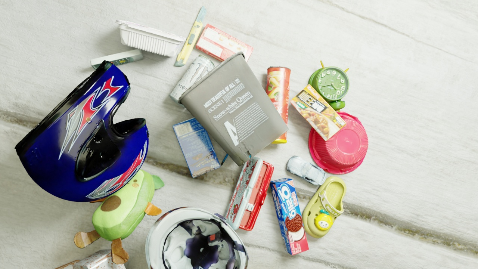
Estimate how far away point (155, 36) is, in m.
0.885
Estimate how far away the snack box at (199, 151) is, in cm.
95.9
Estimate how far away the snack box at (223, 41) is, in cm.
99.1
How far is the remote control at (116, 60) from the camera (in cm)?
92.6
